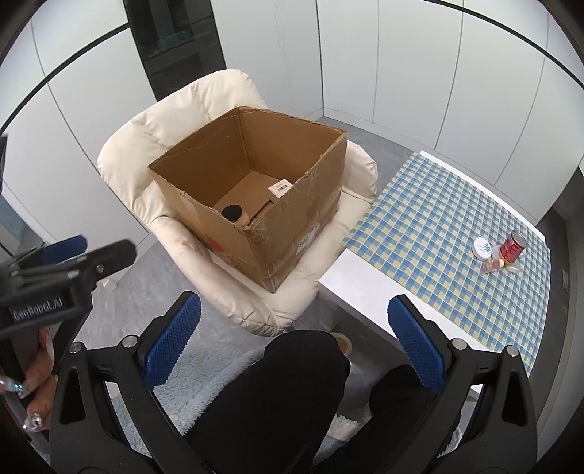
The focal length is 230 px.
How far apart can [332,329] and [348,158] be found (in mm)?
579

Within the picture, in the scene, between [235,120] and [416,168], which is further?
[416,168]

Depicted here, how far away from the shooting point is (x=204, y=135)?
463 millimetres

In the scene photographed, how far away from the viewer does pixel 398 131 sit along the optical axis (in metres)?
1.28

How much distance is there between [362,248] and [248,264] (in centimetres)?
22.7

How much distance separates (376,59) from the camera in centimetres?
99.3

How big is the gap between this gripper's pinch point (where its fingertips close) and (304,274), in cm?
35.7

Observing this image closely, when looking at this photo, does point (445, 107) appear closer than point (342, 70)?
Yes

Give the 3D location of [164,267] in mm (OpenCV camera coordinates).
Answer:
(-653, 183, 1002)

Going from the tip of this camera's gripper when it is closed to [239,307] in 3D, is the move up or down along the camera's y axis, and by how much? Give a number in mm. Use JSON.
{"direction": "down", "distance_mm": 85}

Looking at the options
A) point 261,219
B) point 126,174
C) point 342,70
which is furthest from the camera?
point 342,70

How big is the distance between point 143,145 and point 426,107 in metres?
1.39

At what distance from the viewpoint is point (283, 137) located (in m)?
0.50

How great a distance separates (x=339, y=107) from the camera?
4.837 feet

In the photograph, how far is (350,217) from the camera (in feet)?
1.82

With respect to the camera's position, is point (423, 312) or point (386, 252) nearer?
point (423, 312)

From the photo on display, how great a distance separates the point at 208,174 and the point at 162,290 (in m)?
0.72

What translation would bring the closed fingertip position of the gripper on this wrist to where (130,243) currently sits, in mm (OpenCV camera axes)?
(-116, -27, 1)

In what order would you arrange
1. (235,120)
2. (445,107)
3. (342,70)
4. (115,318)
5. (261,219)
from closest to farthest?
(261,219) < (235,120) < (115,318) < (445,107) < (342,70)

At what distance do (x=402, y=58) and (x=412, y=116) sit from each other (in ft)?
1.24

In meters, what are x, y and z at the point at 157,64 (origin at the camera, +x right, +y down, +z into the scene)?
(-0.549, -0.673, 0.596)

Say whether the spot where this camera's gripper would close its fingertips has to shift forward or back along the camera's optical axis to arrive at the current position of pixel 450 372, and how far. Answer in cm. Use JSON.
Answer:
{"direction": "back", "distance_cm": 7.8}

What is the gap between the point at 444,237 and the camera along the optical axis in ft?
1.41

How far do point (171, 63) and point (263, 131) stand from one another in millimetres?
641

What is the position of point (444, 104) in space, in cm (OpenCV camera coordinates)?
(85.6, -72.0, 91.1)

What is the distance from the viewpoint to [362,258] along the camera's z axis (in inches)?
16.86

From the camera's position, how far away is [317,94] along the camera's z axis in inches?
56.75
